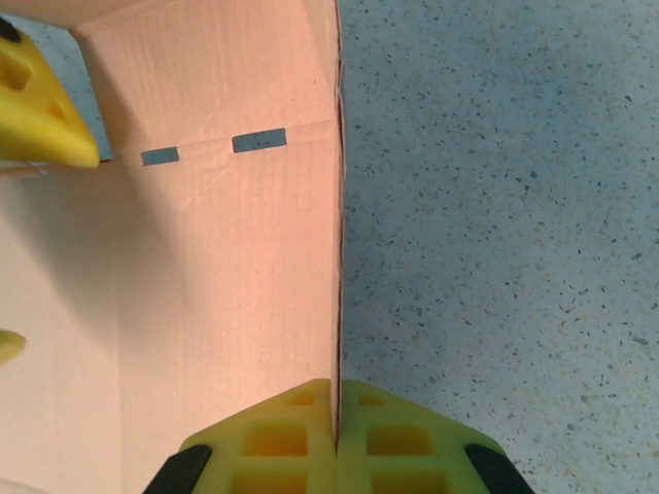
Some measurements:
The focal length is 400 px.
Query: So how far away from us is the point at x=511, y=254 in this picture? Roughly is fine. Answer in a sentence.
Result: Looking through the camera, the point at x=511, y=254 is about 24 cm away.
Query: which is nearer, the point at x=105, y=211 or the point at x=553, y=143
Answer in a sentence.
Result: Comparing the point at x=105, y=211 with the point at x=553, y=143, the nearer to the camera is the point at x=105, y=211.
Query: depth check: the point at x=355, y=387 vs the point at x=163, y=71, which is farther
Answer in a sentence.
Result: Looking at the point at x=355, y=387 and the point at x=163, y=71, the one further back is the point at x=163, y=71.
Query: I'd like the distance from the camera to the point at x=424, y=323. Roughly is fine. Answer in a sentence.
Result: In this image, the depth of the point at x=424, y=323 is roughly 24 cm.
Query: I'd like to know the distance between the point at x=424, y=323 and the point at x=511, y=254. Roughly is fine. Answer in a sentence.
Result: The straight-line distance between the point at x=424, y=323 and the point at x=511, y=254 is 6 cm.
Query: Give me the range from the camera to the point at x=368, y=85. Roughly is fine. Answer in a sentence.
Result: Measured from the camera, the point at x=368, y=85 is 26 cm away.
